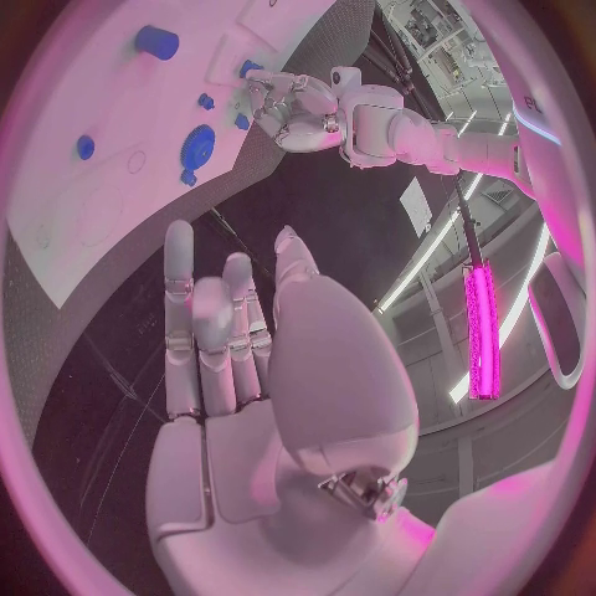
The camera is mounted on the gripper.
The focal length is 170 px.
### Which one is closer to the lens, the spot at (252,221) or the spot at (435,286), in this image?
Looks like the spot at (252,221).

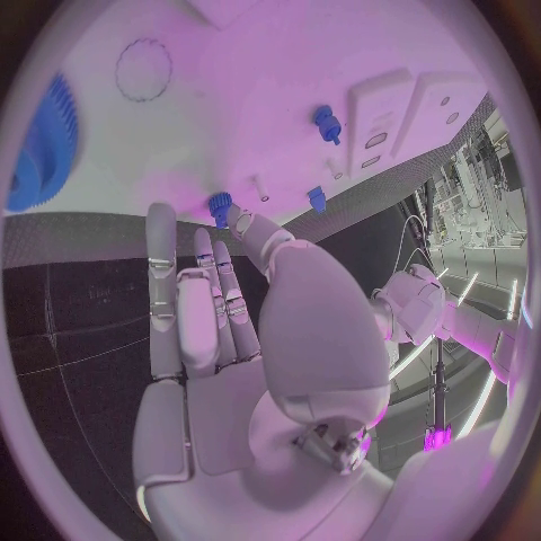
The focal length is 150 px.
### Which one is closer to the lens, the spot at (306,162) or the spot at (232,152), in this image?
Looks like the spot at (232,152).

